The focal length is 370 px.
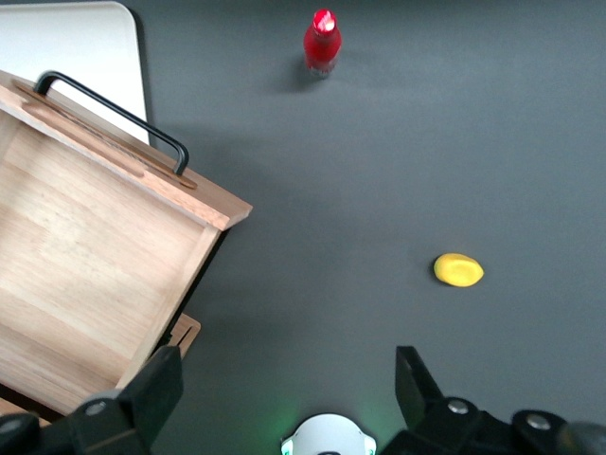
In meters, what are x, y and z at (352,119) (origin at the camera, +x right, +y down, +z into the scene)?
(0.078, -0.186, 0.628)

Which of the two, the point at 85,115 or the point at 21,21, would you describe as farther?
the point at 21,21

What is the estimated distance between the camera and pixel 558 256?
672 millimetres

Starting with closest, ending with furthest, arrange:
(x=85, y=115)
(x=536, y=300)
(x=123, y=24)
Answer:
1. (x=85, y=115)
2. (x=123, y=24)
3. (x=536, y=300)

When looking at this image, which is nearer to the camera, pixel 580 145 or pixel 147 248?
pixel 147 248

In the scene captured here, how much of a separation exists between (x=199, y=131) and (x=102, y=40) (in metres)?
0.21

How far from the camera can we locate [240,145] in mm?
635

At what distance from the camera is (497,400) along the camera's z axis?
727 millimetres

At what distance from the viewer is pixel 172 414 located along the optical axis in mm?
732

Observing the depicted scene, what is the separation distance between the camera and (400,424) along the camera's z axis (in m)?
0.74

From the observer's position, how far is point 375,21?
599 mm

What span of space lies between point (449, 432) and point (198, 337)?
26.83 inches

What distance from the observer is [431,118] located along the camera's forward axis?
0.63m

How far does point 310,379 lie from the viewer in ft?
2.36

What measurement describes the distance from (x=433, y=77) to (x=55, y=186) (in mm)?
586

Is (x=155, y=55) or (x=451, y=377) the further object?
(x=451, y=377)

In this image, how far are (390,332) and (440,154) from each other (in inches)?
13.53

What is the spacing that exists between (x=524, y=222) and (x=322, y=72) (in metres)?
0.45

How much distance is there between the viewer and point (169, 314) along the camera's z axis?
0.40m

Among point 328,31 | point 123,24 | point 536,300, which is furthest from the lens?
point 536,300

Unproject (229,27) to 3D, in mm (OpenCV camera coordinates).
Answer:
(-129, -331, 601)

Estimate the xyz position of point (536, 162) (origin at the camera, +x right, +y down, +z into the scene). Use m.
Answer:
(0.405, -0.116, 0.641)

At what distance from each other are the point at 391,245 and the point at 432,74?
30.3 cm
